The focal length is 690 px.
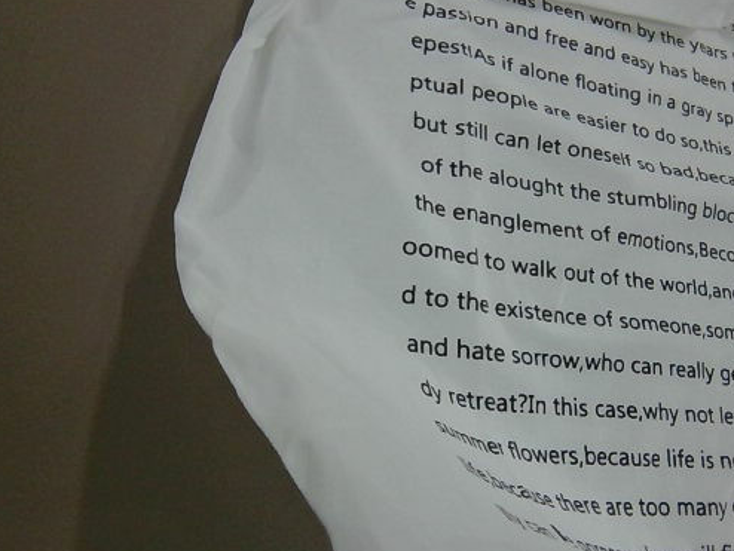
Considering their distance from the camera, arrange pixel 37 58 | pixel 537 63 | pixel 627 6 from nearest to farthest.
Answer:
pixel 37 58 → pixel 537 63 → pixel 627 6

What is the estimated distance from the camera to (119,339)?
0.893 ft

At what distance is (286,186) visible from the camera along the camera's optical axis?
1.004ft

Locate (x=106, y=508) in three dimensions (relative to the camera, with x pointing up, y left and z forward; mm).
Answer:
(-85, 95, 256)

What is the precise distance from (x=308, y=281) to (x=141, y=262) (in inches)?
2.66

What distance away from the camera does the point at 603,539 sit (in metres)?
0.30

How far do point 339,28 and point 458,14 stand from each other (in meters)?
0.07

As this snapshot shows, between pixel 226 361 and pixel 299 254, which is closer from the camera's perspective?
pixel 226 361

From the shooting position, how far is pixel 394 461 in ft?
0.83

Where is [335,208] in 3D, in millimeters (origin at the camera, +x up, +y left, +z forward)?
(30, 14, 310)

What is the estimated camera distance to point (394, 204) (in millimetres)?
319

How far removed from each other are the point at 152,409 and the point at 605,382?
20.7cm

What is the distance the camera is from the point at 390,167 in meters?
0.32

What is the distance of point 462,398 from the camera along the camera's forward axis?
304mm

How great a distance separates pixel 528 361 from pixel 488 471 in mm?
57

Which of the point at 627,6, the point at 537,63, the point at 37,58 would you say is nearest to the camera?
the point at 37,58

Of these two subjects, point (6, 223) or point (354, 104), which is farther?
point (354, 104)

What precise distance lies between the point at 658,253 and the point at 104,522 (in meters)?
0.29

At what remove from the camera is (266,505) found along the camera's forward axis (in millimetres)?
273

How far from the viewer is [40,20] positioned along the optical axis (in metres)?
0.30

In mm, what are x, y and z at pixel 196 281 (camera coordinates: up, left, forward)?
(-2, 69, 283)

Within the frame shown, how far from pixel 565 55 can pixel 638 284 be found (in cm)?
13.3

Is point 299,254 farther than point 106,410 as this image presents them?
Yes
